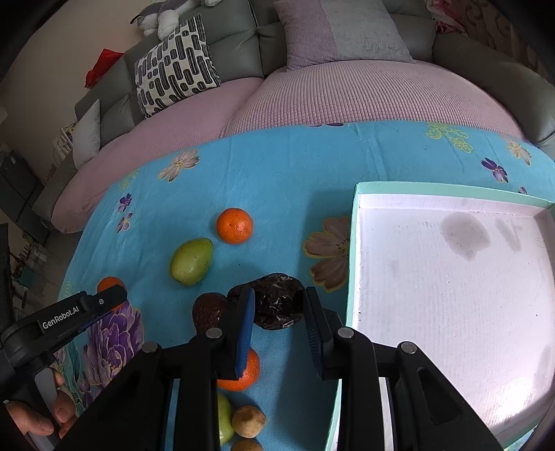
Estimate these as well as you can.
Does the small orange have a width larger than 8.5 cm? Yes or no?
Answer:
no
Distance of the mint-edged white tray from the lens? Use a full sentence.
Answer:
The mint-edged white tray is at a depth of 13.2 cm.
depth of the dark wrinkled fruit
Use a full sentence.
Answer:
The camera is separated from the dark wrinkled fruit by 11.5 cm.
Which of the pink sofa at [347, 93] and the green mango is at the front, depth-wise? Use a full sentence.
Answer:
The nearer to the camera, of the pink sofa and the green mango, is the green mango.
